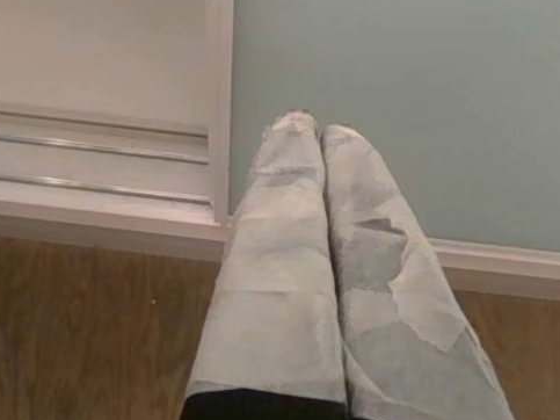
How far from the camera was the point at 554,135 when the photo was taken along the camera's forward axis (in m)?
0.512

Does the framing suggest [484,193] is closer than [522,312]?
Yes

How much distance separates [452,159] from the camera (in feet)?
1.799

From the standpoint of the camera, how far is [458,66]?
17.66 inches

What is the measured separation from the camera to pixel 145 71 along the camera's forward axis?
0.742 meters

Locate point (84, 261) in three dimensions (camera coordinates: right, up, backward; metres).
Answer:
(-0.195, -0.051, -0.737)

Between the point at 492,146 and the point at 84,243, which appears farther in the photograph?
the point at 84,243

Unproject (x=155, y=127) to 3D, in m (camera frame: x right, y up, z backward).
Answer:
(-0.121, 0.081, -0.722)

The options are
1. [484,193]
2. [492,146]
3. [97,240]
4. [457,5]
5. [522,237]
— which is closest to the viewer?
[457,5]

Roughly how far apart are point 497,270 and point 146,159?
347 mm

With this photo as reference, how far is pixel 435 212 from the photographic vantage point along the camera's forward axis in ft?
2.065

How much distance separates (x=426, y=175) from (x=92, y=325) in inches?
13.83

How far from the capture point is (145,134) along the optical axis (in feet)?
2.367

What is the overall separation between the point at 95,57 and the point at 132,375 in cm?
31.5

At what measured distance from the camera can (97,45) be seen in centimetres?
74.7

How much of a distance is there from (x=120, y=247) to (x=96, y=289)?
4.7 centimetres

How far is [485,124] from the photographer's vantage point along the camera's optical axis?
50.4cm

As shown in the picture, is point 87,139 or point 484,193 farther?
point 87,139

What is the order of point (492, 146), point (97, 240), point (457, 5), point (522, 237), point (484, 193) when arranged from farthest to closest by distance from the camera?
point (97, 240), point (522, 237), point (484, 193), point (492, 146), point (457, 5)

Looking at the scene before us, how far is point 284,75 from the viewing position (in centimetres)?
46.6

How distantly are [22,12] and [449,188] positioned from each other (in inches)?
18.48

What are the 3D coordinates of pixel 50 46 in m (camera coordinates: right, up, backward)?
(-0.233, 0.165, -0.742)

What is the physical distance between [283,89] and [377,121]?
0.234ft
